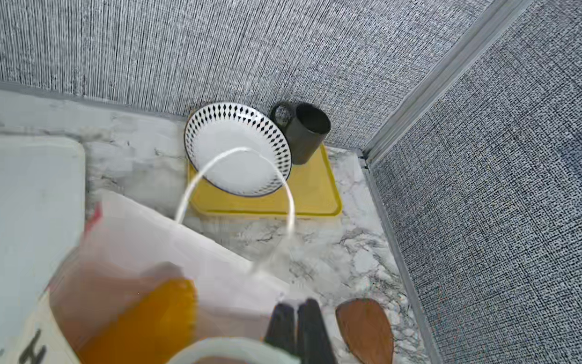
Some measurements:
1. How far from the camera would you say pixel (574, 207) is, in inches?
approx. 18.3 inches
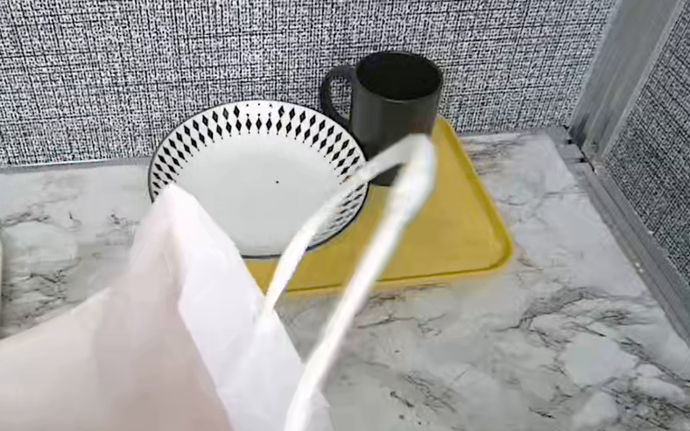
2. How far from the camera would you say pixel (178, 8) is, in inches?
approx. 21.2 inches
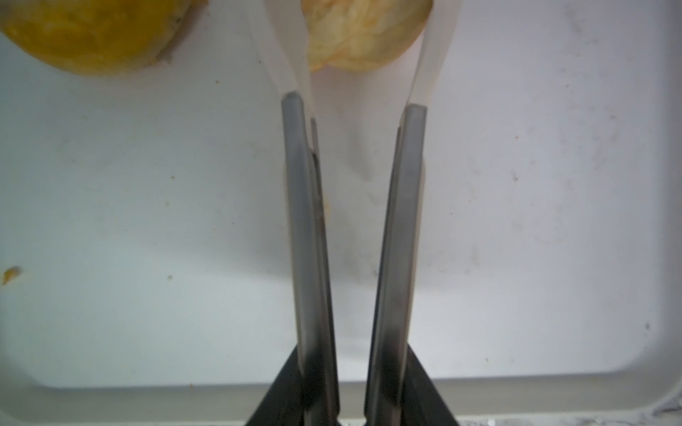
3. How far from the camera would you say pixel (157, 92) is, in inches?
approx. 4.8 inches
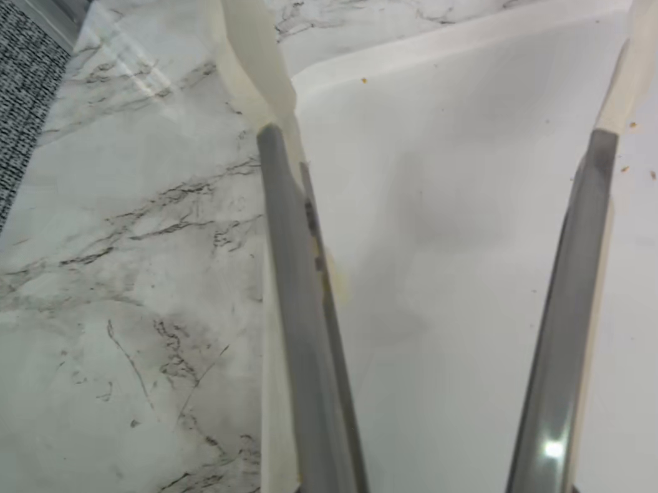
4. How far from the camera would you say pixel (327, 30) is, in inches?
approx. 10.3 inches
